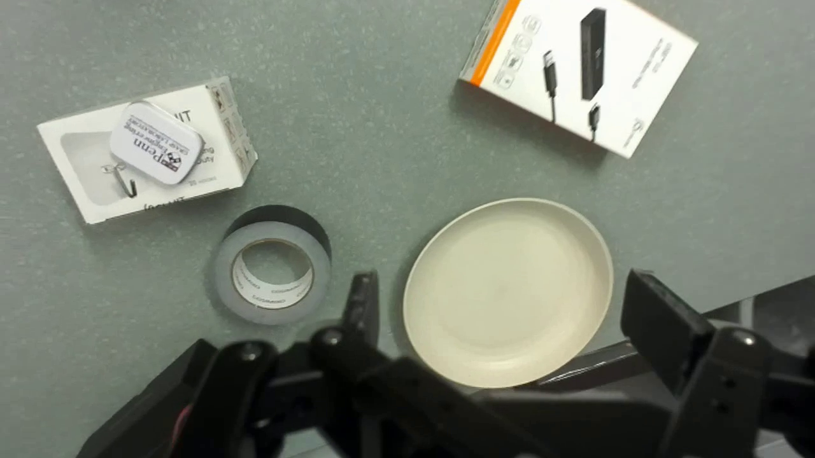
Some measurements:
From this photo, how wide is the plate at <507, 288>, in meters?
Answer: Something like 0.255 meters.
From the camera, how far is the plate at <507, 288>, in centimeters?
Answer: 57.8 centimeters or so.
